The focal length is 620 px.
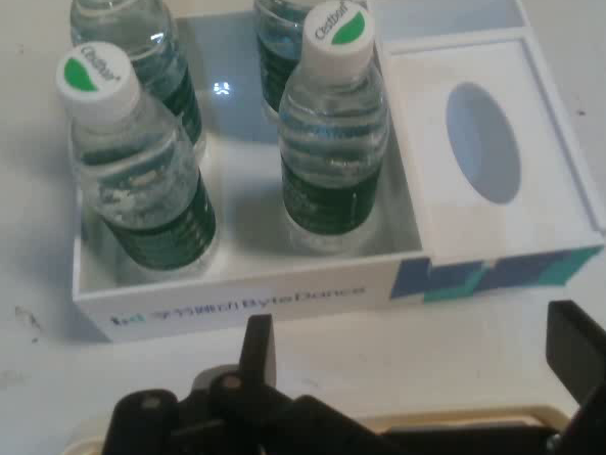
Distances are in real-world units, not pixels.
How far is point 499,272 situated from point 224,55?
248mm

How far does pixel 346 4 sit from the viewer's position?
280mm

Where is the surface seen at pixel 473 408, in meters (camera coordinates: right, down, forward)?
(0.102, 0.108, 0.374)

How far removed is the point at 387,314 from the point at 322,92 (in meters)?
0.171

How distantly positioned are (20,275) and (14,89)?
0.511 ft

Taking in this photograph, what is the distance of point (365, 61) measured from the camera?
281mm

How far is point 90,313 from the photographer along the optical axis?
0.339 m

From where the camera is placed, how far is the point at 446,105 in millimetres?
393

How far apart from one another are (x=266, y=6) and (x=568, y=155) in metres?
0.200

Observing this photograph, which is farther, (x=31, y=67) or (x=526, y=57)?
(x=31, y=67)

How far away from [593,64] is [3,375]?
48.5 cm

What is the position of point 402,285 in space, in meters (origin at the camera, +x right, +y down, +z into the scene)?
(0.060, 0.035, 0.374)

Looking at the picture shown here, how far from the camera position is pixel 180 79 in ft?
1.205

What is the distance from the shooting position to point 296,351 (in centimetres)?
39.0

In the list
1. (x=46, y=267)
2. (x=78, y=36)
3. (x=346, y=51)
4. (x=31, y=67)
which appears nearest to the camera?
(x=346, y=51)

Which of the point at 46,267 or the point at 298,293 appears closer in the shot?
the point at 298,293

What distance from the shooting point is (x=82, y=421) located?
36.9 centimetres

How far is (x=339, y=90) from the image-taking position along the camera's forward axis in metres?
0.290

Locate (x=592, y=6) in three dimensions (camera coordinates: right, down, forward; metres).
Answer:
(0.244, -0.187, 0.528)

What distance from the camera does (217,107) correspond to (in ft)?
1.541

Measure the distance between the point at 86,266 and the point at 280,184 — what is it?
15.5 centimetres

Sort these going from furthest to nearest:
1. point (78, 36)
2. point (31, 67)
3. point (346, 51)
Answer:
point (31, 67), point (78, 36), point (346, 51)

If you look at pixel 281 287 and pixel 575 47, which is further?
pixel 575 47
